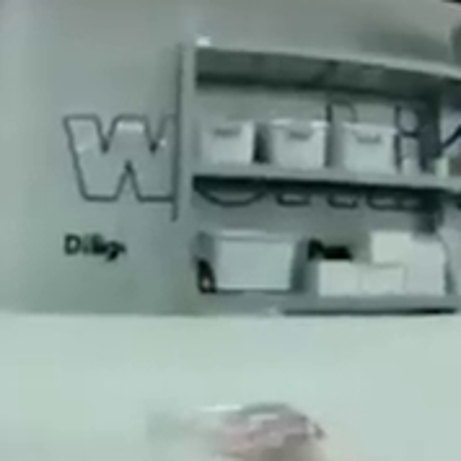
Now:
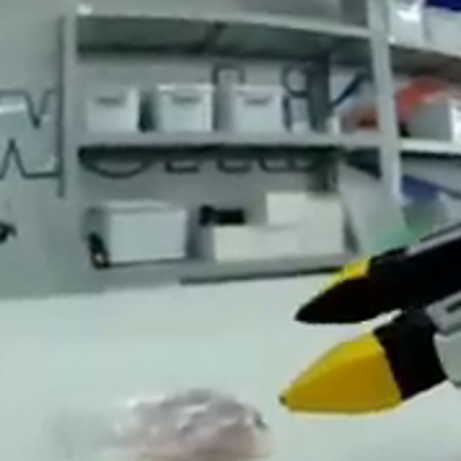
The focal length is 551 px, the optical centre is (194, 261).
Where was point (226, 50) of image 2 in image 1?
[340, 87]
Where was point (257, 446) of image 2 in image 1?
[316, 453]
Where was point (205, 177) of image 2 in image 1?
[315, 211]
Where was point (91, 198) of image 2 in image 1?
[202, 224]
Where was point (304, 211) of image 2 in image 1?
[408, 251]
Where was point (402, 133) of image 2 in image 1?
out of view
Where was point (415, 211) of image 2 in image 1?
out of view
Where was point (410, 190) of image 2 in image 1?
out of view
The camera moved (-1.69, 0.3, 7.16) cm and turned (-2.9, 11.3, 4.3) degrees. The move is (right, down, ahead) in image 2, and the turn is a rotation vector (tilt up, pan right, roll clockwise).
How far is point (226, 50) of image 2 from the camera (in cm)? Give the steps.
Same point in image 1: (340, 87)
Lens distortion: too large to triangulate
Depth by eye ≈ 308.6 cm
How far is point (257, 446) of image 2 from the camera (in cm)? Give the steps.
Same point in image 1: (316, 453)
Lens distortion: too large to triangulate
Depth by eye ≈ 31.6 cm
